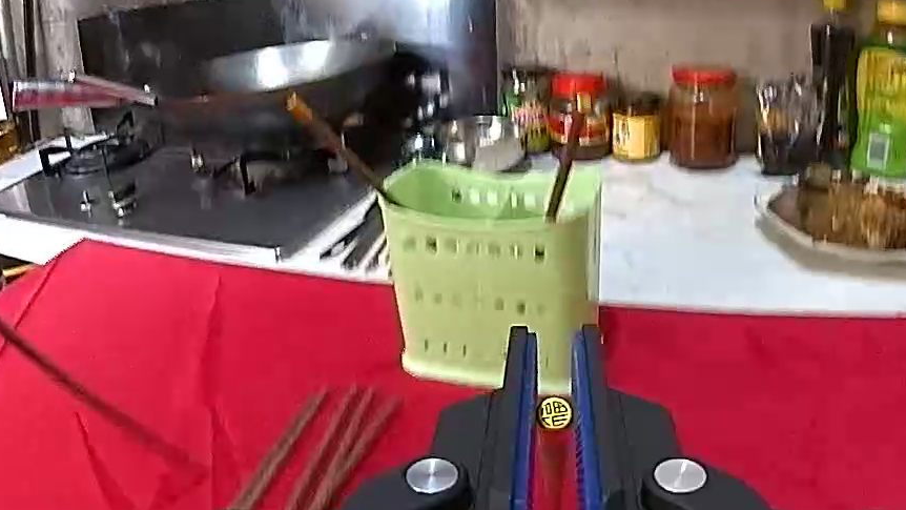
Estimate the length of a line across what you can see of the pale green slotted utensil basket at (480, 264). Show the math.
True size ≈ 13.8 cm
Edges: (391, 271), (597, 281)
Apparent size = √((597 − 391)² + (281 − 271)²) = 206 px
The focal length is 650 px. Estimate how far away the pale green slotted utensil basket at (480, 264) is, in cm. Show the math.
Depth = focal length × true size / apparent size = 650 × 13.8 / 206 = 43.5 cm
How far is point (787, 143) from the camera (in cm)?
81.5
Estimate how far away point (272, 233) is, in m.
0.663
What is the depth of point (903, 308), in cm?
50.7
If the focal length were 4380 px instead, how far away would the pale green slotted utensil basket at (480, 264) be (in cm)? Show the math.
Depth = focal length × true size / apparent size = 4380 × 13.8 / 206 = 293.4 cm
